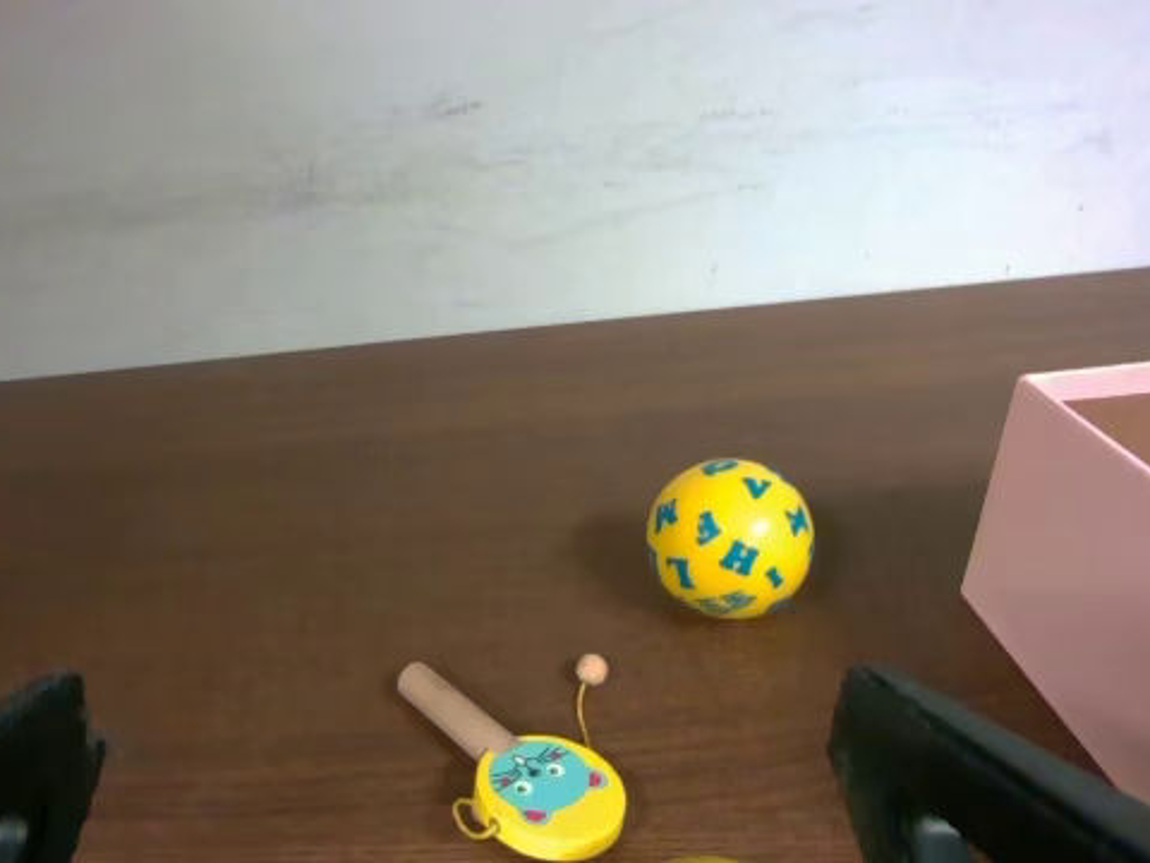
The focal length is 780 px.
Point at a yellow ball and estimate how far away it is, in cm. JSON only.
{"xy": [727, 530], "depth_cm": 31.4}
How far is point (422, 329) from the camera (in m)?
0.65
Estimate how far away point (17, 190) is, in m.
0.60
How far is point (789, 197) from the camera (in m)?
0.59
